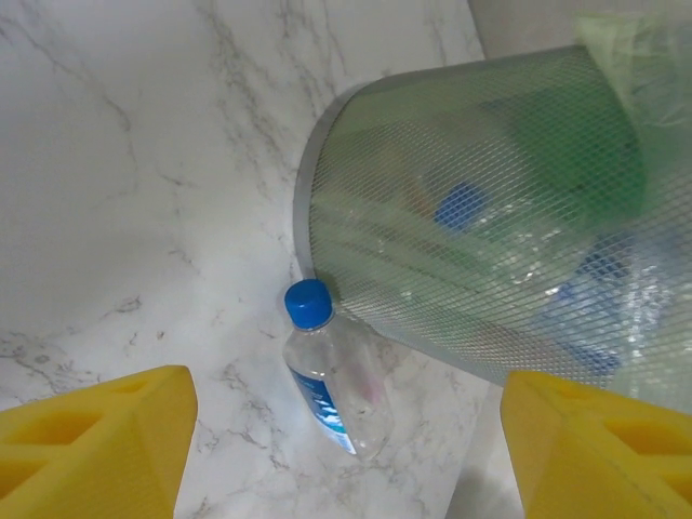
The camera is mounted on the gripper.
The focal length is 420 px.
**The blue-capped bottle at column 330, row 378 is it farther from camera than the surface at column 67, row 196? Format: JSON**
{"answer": true}

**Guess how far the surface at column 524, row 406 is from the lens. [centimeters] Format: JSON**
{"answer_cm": 8.4}

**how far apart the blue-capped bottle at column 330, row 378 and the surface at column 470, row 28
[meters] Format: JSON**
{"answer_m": 0.411}

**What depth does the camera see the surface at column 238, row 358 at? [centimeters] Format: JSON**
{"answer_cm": 28.7}

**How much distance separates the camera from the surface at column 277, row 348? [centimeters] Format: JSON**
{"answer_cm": 31.5}

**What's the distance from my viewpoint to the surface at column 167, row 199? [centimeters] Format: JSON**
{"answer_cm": 23.0}

